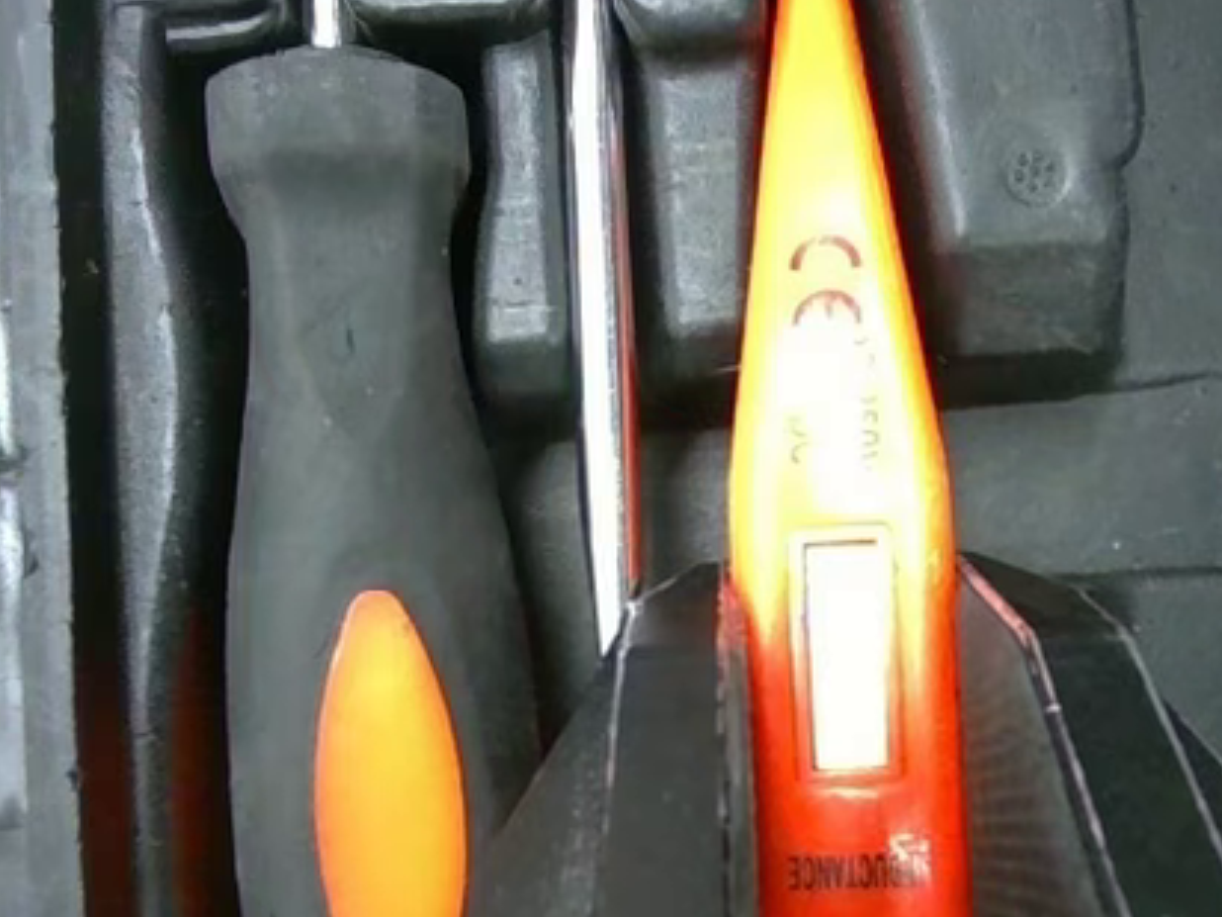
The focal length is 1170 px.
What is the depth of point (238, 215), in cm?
9.7
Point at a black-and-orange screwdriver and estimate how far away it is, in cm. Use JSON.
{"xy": [339, 692], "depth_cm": 8.8}
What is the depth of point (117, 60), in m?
0.099
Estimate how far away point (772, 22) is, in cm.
10.2
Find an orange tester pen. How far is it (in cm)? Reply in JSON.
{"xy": [837, 369], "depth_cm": 9.6}
